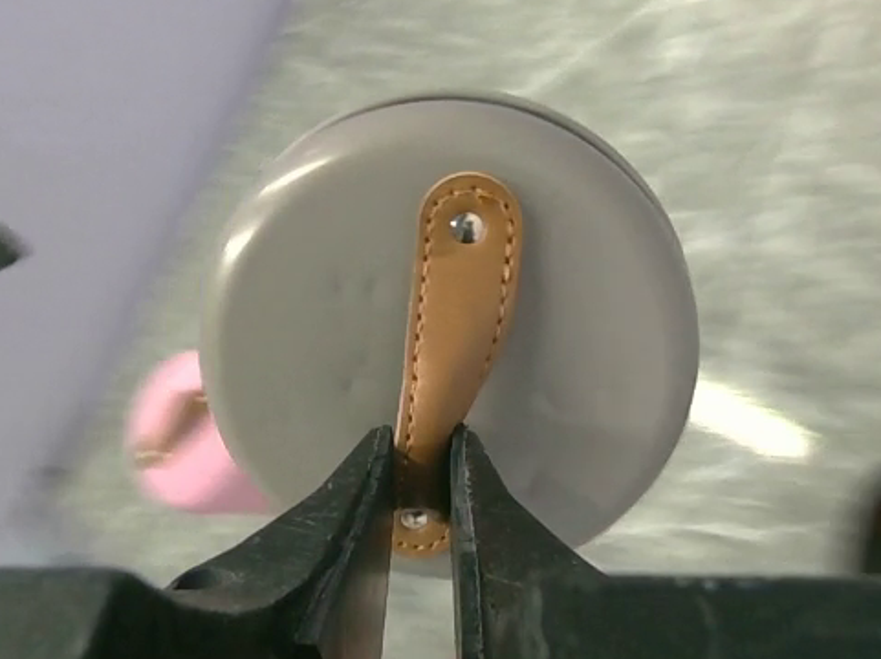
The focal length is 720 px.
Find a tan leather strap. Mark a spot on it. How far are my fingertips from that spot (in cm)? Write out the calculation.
Where the fingertips would meet: pixel (421, 446), depth: about 14.9 cm
Tan leather strap: pixel (467, 224), depth: about 13.1 cm
Forward = object depth - fingertip depth = 13.1 - 14.9 = -1.8 cm
Right of the fingertips: about 0.9 cm
Down from the fingertips: about -4.3 cm
Distance = sqrt(forward^2 + right^2 + down^2) = sqrt((-1.8)^2 + 0.9^2 + (-4.3)^2) = 4.7 cm
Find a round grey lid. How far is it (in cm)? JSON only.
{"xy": [577, 416], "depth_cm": 14.8}
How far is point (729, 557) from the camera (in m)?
0.424
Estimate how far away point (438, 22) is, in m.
0.650
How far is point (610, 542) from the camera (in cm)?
46.3
